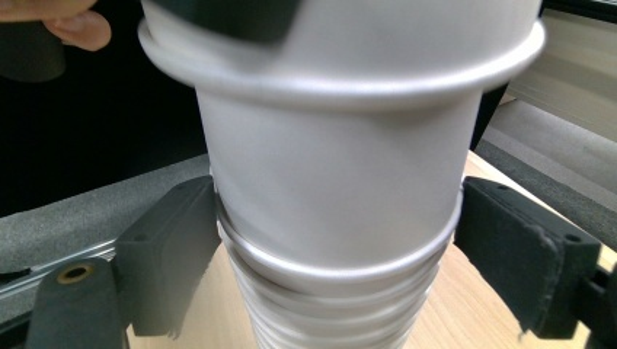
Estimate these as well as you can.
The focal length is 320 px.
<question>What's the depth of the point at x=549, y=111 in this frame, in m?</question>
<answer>1.307 meters</answer>
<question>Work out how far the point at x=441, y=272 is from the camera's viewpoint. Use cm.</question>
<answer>36.5 centimeters</answer>
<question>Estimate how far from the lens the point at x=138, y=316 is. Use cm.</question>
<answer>7.1 centimeters</answer>
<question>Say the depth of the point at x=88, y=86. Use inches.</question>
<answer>38.7 inches</answer>
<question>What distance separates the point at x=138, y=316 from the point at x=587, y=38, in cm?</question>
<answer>155.5 centimeters</answer>
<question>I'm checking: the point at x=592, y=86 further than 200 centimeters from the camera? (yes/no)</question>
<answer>no</answer>
